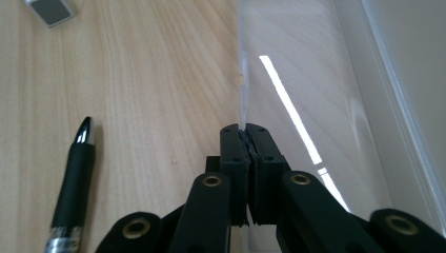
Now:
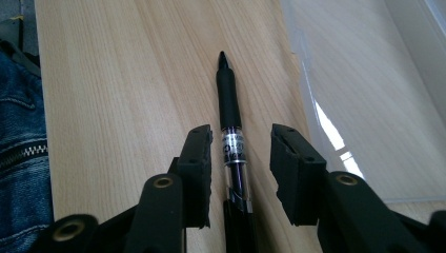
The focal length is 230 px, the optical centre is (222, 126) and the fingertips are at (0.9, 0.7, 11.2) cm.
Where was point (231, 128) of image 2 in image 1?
[61, 227]
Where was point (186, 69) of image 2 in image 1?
[50, 132]
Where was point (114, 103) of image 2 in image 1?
out of view
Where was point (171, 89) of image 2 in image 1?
[24, 157]
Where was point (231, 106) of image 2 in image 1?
[69, 199]
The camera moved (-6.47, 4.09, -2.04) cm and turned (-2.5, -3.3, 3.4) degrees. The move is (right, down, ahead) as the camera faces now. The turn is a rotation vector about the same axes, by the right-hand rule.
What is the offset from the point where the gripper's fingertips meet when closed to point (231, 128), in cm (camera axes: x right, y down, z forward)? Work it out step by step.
In image 1: (61, 227)
Lens distortion: small
With the camera's turn undone = (61, 227) rotated by (2.5, 3.3, -3.4) degrees = (88, 220)
Shift in x = 88 - 231 = -143 px
Pixels from centre = 88 - 222 = -134 px
Depth = (focal length * move right - pixels from centre * move ahead) / shift = (230 * (-6.47) - (-134) * (-2.04)) / (-143) = (-1488.1 - 273.36) / (-143) = -1761.46 / (-143) = 12.3 cm
Right of the camera = (x - centre x) * depth / focal length = (231 - 222) * 12.3 / 230 = 0.5 cm
Down from the camera = (y - centre y) * depth / focal length = (128 - 126) * 12.3 / 230 = 0.1 cm
From the fingertips = (right, down, depth) - fingertips = (0.5, 0.1, 12.3) - (0.9, 0.7, 11.2) = (-0.4, -0.6, 1.1) cm
Between the fingers? maybe
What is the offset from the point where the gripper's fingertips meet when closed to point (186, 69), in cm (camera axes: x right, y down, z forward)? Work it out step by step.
In image 1: (50, 132)
Lens distortion: small
With the camera's turn undone = (50, 132) rotated by (2.5, 3.3, -3.4) degrees = (70, 131)
Shift in x = 70 - 186 = -116 px
Pixels from centre = 70 - 222 = -152 px
Depth = (focal length * move right - pixels from centre * move ahead) / shift = (230 * (-6.47) - (-152) * (-2.04)) / (-116) = (-1488.1 - 310.08) / (-116) = -1798.18 / (-116) = 15.5 cm
Right of the camera = (x - centre x) * depth / focal length = (186 - 222) * 15.5 / 230 = -2.4 cm
Down from the camera = (y - centre y) * depth / focal length = (69 - 126) * 15.5 / 230 = -3.8 cm
From the fingertips = (right, down, depth) - fingertips = (-2.4, -3.8, 15.5) - (0.9, 0.7, 11.2) = (-3.3, -4.5, 4.3) cm
Between the fingers? no
